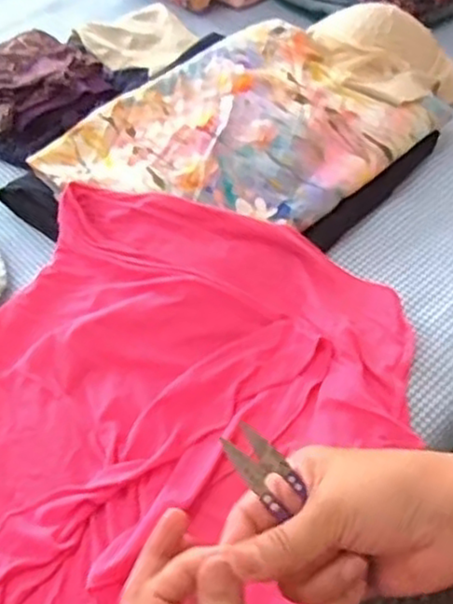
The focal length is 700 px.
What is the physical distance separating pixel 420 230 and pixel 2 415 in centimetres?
35.8

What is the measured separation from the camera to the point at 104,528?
16.54 inches

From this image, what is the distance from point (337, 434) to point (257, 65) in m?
0.36

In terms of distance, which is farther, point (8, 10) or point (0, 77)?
point (8, 10)

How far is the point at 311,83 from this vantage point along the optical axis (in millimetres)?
625

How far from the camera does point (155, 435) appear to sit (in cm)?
45.9

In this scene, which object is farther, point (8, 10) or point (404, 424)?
point (8, 10)

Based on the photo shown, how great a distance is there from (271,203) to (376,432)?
21.5 cm

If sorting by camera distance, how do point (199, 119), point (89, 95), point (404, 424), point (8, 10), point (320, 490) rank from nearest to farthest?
point (320, 490), point (404, 424), point (199, 119), point (89, 95), point (8, 10)

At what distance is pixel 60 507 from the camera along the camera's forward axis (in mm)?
427

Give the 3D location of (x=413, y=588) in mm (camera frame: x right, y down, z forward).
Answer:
(88, 135, 321)

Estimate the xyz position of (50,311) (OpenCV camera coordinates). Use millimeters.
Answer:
(-131, 8, 534)

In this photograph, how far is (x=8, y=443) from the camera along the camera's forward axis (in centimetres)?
46.6

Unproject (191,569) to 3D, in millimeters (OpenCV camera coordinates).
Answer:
(-16, 119, 310)

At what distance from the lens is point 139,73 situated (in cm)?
71.7

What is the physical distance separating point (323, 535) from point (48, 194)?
40.3 cm

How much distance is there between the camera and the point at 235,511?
0.34 metres

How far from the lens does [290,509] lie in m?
0.34

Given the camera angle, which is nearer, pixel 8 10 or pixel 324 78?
pixel 324 78

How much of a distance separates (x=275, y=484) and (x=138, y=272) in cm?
23.1

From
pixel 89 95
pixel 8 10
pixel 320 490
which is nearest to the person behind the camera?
pixel 320 490

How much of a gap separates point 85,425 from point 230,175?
234mm

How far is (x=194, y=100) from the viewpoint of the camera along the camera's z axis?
62.8 centimetres
